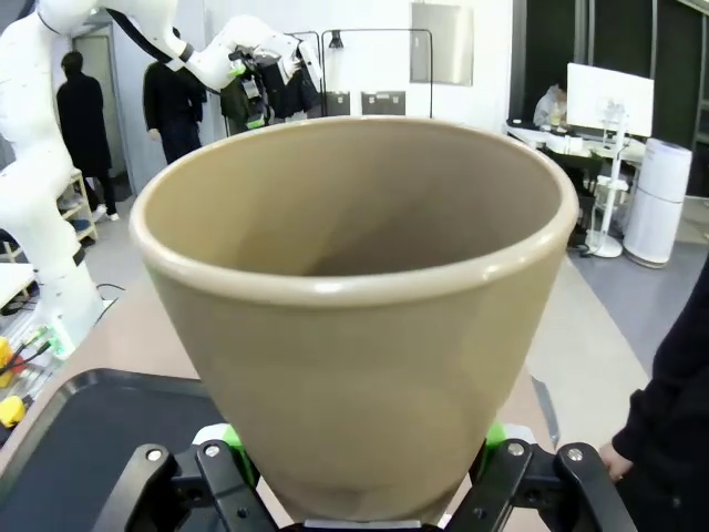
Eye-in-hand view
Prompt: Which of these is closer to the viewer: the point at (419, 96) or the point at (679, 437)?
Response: point at (679, 437)

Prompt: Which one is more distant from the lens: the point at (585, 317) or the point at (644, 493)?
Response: point at (585, 317)

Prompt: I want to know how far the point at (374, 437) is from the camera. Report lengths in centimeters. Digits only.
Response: 6.3

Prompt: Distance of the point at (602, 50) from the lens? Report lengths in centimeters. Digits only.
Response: 309.6

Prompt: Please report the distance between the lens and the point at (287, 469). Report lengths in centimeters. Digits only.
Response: 7.8

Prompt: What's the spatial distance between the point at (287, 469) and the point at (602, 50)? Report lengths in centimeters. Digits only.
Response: 463.0

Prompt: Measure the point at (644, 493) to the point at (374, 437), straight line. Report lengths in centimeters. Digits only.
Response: 52.5

